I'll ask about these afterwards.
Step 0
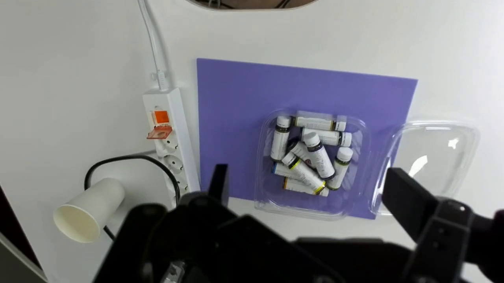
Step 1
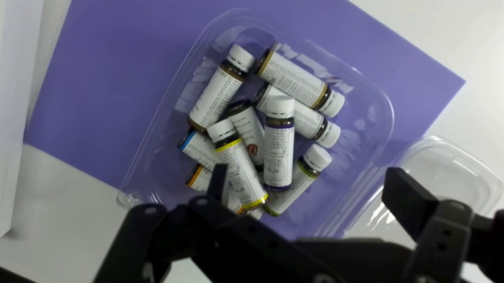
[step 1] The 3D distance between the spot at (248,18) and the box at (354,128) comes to 13.6 centimetres.
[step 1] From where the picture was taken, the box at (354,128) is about 26.8 centimetres away.
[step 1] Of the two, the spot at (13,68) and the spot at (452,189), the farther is the spot at (452,189).
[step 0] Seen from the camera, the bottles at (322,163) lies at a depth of 43.8 centimetres.
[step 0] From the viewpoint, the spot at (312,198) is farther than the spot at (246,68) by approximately 8.1 centimetres.
